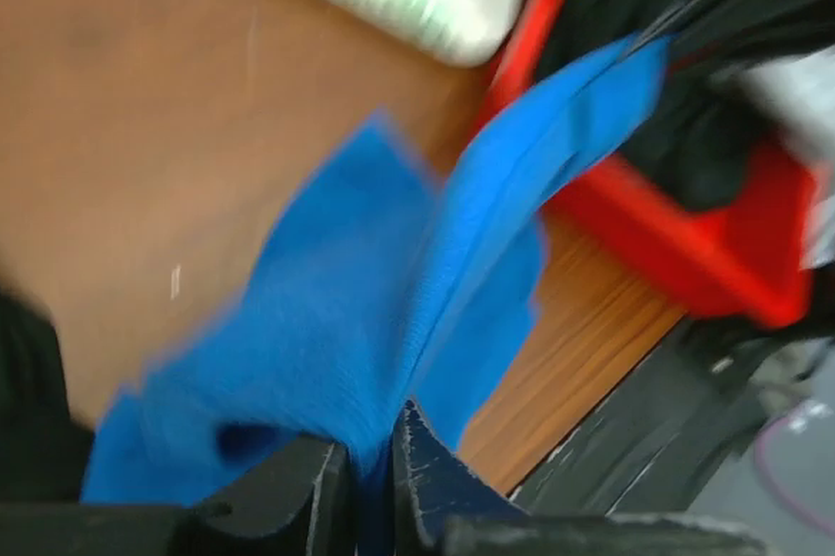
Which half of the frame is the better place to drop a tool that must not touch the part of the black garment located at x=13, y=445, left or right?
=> right
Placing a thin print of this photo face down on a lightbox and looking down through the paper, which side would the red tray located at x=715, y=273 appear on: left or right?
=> left
